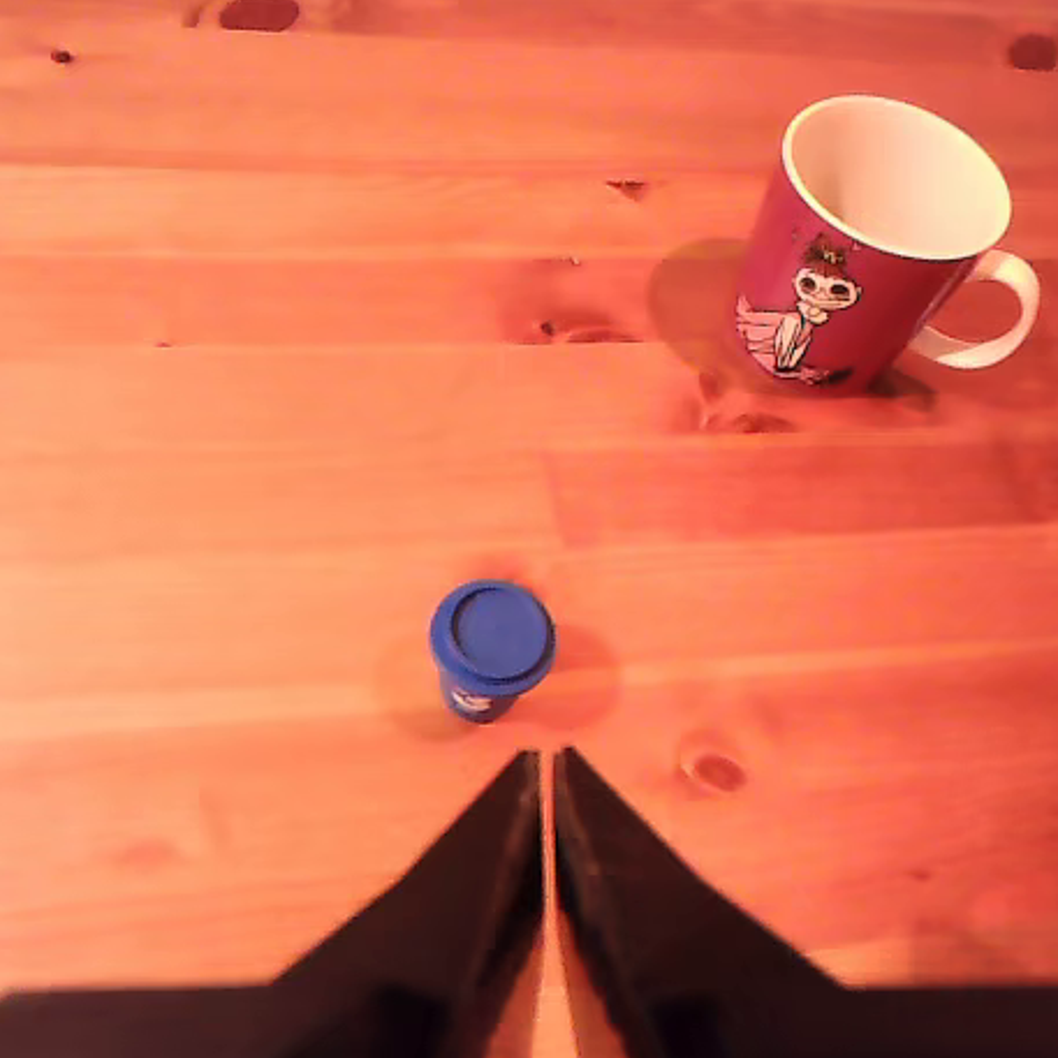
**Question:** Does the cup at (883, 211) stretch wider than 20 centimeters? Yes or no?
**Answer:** No.

